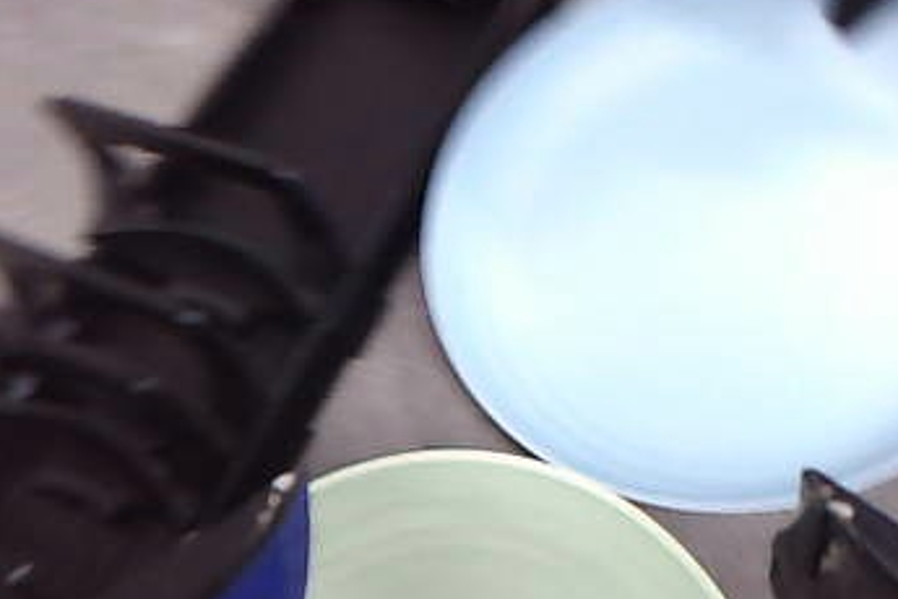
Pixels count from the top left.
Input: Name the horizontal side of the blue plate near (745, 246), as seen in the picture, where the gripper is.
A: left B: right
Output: A: left
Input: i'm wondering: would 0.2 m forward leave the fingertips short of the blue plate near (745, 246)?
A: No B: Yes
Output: B: Yes
